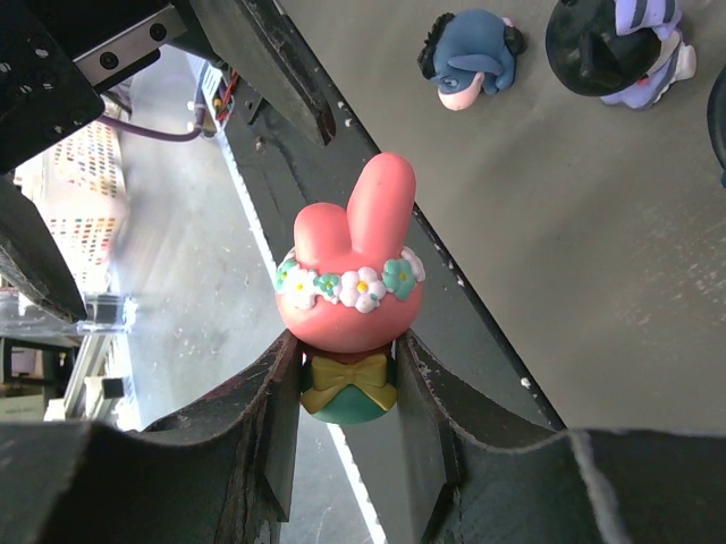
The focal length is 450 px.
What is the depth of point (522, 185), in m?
0.188
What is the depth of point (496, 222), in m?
0.197
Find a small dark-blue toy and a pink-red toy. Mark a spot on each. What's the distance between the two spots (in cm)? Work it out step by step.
Small dark-blue toy: at (472, 45), depth ~ 17.8 cm
Pink-red toy: at (348, 288), depth ~ 11.5 cm
Gap in the image plane ~ 10.8 cm
Depth gap = 17.8 - 11.5 = 6.3 cm
Total distance = sqrt(gap in the image plane**2 + depth gap**2) = sqrt(10.8**2 + 6.3**2) = 12.5 cm
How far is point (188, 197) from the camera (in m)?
0.468
